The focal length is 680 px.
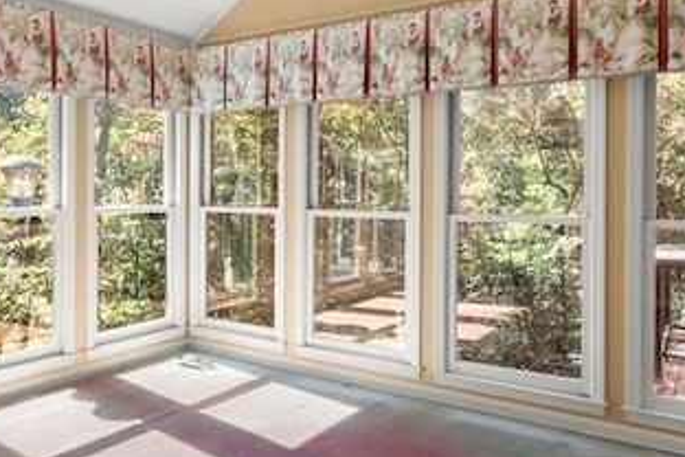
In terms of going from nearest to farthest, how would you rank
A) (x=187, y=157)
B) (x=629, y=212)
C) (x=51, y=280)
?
(x=629, y=212)
(x=51, y=280)
(x=187, y=157)

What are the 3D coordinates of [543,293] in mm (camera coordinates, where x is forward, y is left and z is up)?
(3919, -1107, -351)

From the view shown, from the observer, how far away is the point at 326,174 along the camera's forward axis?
15.3 ft

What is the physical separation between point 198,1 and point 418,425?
3.16m

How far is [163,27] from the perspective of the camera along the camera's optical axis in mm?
4751

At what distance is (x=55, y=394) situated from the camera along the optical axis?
13.4 ft

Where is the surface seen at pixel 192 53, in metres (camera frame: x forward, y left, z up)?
(4.93, 1.14, 1.32)

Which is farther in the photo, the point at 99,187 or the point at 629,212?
the point at 99,187

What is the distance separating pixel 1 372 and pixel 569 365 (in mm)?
3282

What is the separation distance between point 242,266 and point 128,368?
109 centimetres

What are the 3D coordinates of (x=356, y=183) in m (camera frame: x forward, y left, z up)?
(4.53, -0.08, 0.31)

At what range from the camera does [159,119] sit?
5.03 meters

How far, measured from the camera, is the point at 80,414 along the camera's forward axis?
376 centimetres

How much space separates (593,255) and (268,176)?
7.45 ft

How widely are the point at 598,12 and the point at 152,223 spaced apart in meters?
3.32

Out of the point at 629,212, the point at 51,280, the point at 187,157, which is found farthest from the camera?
the point at 187,157

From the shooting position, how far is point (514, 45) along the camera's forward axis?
3.65m

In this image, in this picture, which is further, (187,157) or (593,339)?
(187,157)

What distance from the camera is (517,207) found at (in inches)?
156

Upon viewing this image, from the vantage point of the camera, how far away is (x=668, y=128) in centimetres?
353

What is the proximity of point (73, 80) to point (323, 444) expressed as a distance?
2641 millimetres

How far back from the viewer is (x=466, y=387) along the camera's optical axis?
411 centimetres
